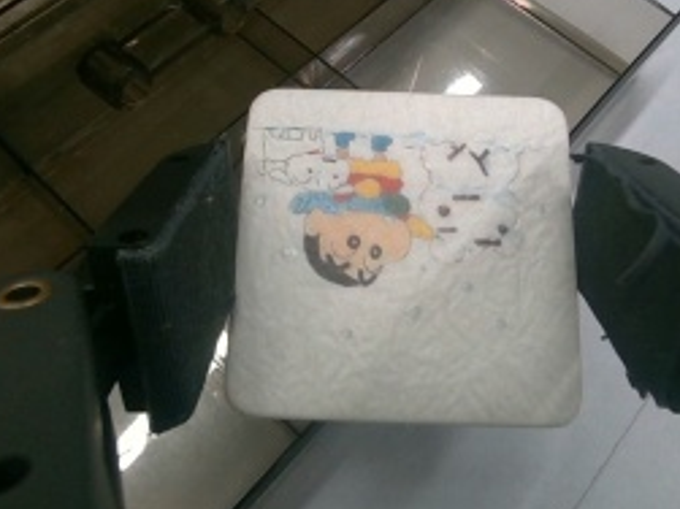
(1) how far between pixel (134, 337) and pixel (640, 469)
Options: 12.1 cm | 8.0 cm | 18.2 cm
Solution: 12.1 cm
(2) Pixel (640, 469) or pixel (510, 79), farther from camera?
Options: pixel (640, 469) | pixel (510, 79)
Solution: pixel (510, 79)
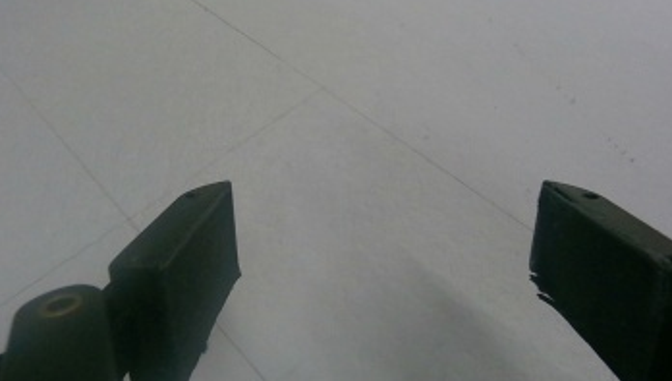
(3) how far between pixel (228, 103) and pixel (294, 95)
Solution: 2.8 cm.
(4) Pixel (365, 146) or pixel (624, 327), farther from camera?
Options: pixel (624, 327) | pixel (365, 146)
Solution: pixel (365, 146)
